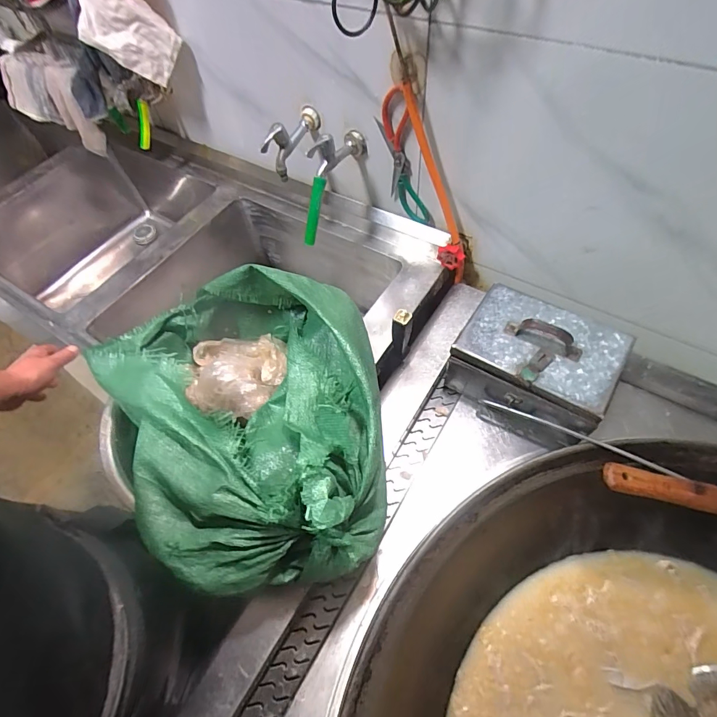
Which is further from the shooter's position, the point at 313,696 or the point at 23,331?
the point at 23,331

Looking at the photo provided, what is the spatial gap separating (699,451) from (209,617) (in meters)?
0.77

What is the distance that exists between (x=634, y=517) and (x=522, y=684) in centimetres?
32.7

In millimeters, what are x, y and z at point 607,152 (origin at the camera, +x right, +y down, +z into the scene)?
(354, -293, 561)

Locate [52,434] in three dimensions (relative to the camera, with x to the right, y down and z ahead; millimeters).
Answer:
(-1228, 306, 1585)

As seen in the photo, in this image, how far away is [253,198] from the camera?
101.8cm

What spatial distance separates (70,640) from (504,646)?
2.060 ft

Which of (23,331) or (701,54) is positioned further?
(23,331)

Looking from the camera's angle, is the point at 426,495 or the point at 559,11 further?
the point at 426,495

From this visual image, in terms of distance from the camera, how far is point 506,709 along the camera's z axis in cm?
61.2

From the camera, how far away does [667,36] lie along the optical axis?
493 millimetres

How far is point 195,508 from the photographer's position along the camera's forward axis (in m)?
0.47

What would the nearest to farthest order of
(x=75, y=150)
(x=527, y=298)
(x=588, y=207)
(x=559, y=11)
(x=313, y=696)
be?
(x=559, y=11), (x=313, y=696), (x=588, y=207), (x=527, y=298), (x=75, y=150)

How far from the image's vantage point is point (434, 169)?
2.445 feet

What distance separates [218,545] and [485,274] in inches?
28.00

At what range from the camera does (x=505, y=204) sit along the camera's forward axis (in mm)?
715

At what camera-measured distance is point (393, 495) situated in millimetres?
676

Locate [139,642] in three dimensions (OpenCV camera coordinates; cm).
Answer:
(-21.7, 28.1, 39.1)

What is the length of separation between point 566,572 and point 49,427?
1855 millimetres

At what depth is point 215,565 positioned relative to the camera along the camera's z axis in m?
0.47

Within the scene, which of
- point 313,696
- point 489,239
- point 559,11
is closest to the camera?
point 559,11

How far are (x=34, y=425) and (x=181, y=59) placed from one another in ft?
4.87

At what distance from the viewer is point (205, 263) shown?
125.1 centimetres
